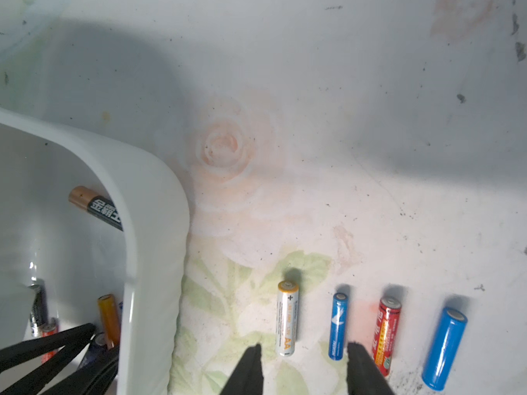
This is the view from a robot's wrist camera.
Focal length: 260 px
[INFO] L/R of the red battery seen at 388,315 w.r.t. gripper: Right.
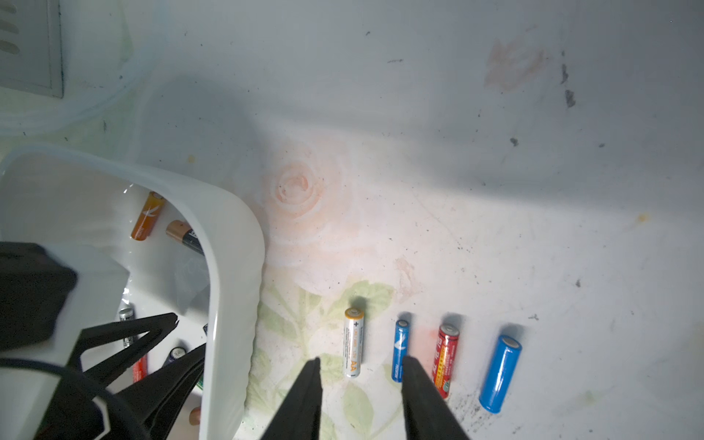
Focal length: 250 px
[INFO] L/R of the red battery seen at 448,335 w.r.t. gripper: Right.
